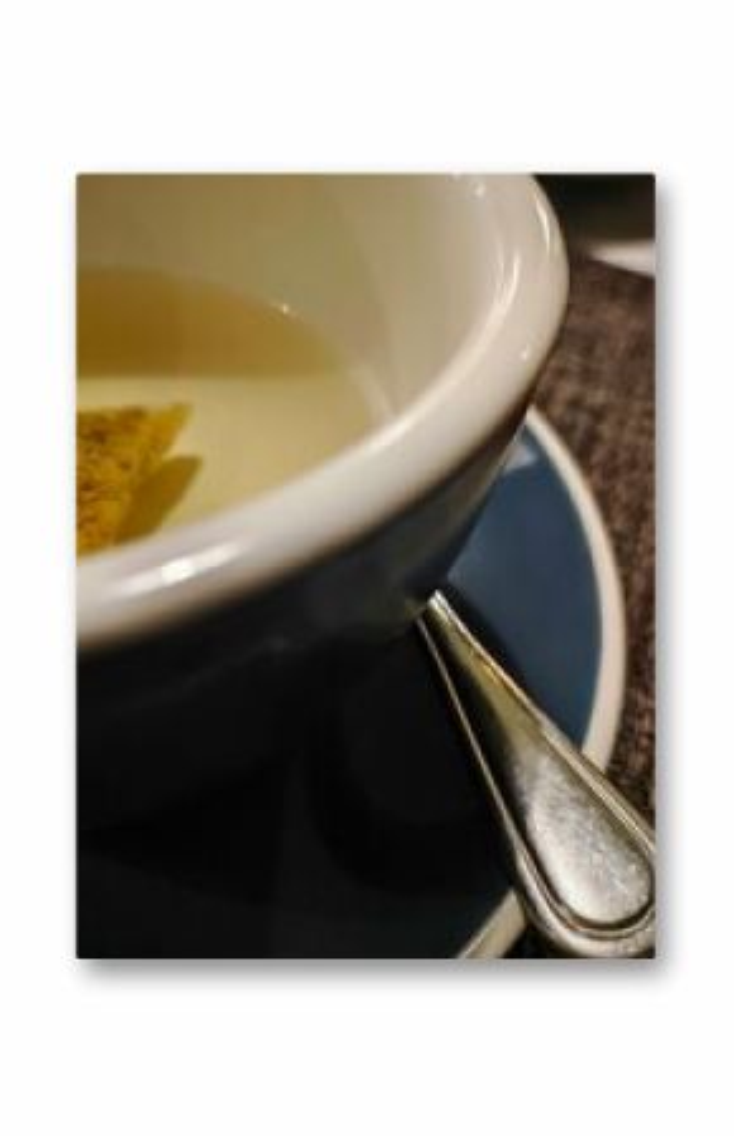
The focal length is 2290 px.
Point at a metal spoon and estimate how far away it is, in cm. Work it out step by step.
Pixel: (550, 808)
Edge pixels: (431, 600), (634, 955)
Span in the image = √((634 - 431)² + (955 - 600)²) = 409 px
Real span ≈ 5.6 cm
Depth = focal length × real span / span in the image = 2290 × 5.6 / 409 = 31.4 cm
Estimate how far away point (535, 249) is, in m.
0.28
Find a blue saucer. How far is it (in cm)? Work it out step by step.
Pixel: (383, 770)
Edge pixels: (150, 957), (611, 557)
Span in the image = √((611 - 150)² + (957 - 557)²) = 610 px
Real span ≈ 8.3 cm
Depth = focal length × real span / span in the image = 2290 × 8.3 / 610 = 31.2 cm
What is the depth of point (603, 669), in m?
0.33
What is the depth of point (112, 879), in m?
0.31
